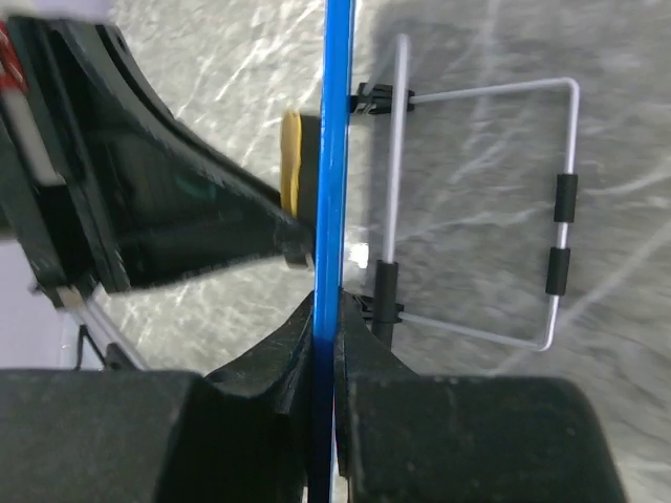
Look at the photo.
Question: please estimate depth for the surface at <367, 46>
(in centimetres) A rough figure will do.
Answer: 31 cm.

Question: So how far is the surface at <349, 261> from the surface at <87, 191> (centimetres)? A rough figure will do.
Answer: 21 cm.

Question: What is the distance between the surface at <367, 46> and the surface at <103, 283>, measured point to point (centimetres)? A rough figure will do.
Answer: 25 cm.

